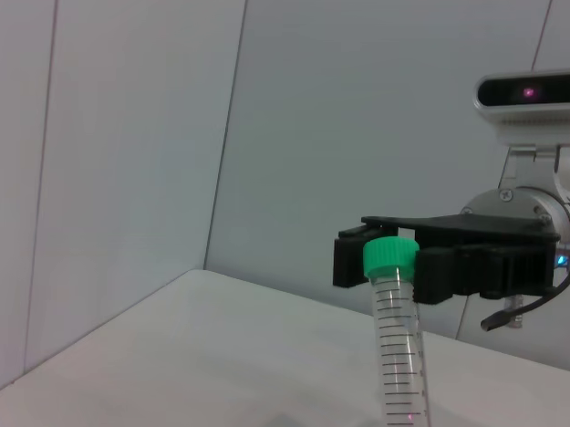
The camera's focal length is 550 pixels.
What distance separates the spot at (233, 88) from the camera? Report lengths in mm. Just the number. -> 796
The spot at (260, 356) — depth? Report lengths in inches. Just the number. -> 24.1
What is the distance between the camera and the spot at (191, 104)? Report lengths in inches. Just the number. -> 26.7
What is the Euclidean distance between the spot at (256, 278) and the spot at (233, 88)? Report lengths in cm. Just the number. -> 28.2
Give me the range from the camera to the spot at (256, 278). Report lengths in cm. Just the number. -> 83.6
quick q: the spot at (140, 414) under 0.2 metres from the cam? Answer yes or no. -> No
